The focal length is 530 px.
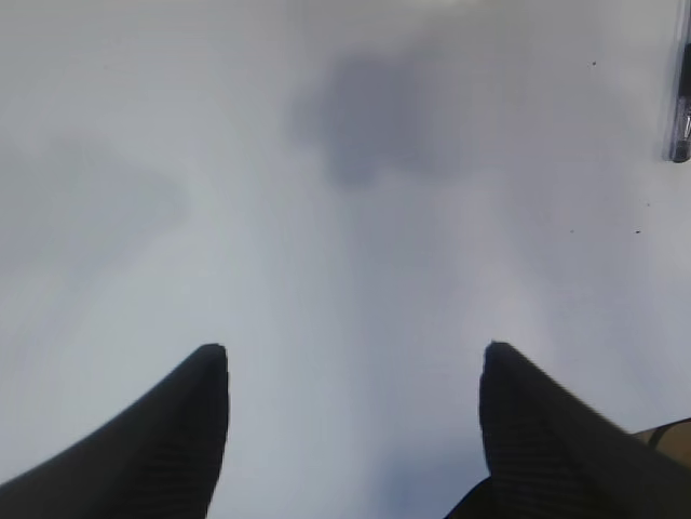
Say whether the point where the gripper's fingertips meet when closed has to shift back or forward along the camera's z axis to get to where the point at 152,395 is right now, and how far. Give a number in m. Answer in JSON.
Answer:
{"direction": "back", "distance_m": 0.027}

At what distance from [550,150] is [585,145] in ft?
0.071

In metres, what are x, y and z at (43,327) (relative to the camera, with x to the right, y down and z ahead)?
(-0.149, 0.042, 0.263)

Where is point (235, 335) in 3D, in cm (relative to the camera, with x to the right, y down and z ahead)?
(-5.8, 4.9, 27.8)

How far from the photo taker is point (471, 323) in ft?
0.978

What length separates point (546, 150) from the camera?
0.299 m

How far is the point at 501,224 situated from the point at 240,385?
0.167 meters

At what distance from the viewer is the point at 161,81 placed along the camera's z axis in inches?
10.47

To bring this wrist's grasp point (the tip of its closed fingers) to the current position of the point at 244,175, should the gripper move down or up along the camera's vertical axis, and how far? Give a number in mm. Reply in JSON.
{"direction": "up", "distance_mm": 66}

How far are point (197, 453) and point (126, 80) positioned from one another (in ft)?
0.716

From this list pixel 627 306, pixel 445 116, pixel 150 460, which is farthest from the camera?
pixel 627 306

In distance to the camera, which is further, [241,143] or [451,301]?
[451,301]

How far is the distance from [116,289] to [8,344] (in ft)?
0.185

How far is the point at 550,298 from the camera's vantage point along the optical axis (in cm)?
30.5

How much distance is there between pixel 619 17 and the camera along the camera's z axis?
0.989 feet

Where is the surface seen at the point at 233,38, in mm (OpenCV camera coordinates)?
(-57, -102, 270)

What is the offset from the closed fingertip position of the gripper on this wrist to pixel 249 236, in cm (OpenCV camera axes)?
(-5.3, -3.4, 15.6)

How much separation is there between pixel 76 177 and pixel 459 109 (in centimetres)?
20.0

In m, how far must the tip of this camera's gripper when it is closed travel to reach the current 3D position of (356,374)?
0.174

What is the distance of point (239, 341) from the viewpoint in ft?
0.914

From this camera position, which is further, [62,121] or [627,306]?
[627,306]

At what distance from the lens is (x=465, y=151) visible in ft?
0.958

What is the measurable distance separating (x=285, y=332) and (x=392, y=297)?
6.1 cm

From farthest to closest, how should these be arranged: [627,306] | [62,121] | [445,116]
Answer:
[627,306]
[445,116]
[62,121]

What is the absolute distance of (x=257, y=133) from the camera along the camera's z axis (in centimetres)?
27.4

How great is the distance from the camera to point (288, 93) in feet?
0.904

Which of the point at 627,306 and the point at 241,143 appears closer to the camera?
the point at 241,143
